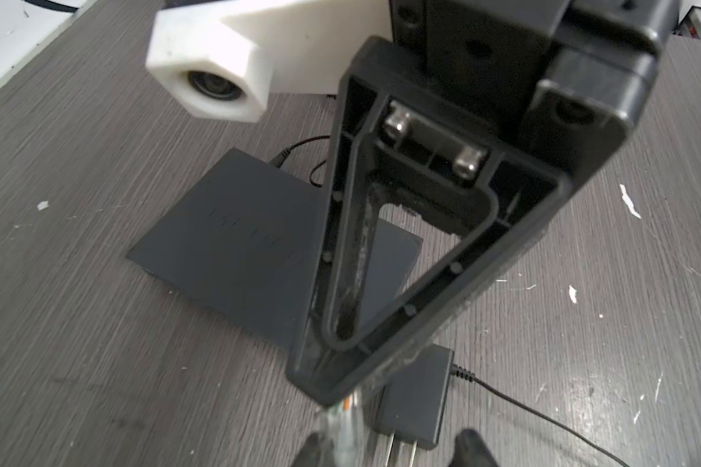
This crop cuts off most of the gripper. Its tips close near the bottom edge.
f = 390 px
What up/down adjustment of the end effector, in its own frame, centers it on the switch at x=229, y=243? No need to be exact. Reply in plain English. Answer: Go 3 cm down.
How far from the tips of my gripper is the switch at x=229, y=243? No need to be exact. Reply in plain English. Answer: Approximately 19 cm.
